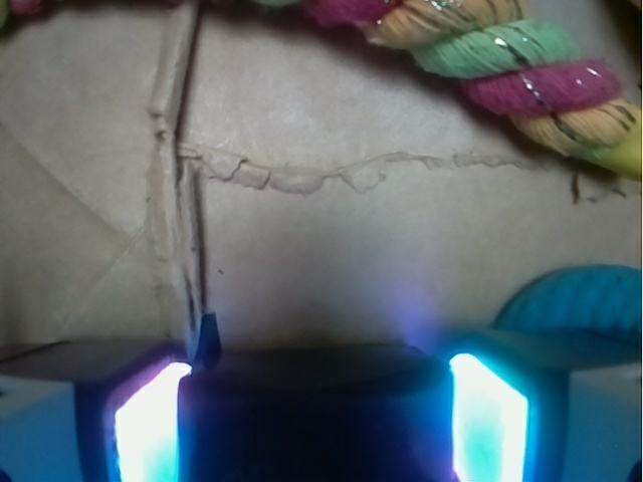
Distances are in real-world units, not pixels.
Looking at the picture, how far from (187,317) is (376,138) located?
6.0 centimetres

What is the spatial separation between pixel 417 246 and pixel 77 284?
0.083 m

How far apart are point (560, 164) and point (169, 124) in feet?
0.295

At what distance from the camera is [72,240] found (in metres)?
0.077

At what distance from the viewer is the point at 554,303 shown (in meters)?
0.069

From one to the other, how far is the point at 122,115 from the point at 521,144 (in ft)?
0.299

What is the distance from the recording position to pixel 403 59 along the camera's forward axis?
0.071m

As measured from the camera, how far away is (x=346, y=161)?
0.075 metres

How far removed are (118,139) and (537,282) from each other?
10.4 centimetres

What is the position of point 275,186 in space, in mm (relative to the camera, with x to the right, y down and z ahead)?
(-7, -14, 76)

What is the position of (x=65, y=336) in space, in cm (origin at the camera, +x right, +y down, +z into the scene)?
(-6.1, 2.3, 8.0)

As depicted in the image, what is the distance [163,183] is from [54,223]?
0.030 meters

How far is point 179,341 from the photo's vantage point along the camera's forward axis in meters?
0.078

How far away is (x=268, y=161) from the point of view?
0.247 ft

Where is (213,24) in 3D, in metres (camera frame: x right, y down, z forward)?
(-0.020, -0.049, 0.070)

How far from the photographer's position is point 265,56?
0.072 meters

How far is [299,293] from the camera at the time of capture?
7.9 centimetres

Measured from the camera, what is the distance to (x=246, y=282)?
0.259ft
